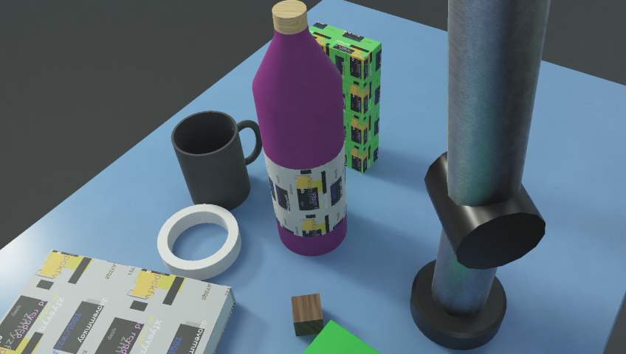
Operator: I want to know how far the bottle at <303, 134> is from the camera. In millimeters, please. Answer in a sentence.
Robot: The camera sees the bottle at <303, 134> at a depth of 517 mm.
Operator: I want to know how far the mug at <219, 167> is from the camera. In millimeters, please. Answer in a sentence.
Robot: The camera sees the mug at <219, 167> at a depth of 664 mm.
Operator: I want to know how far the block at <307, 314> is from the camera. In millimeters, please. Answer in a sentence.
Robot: The camera sees the block at <307, 314> at a depth of 578 mm.
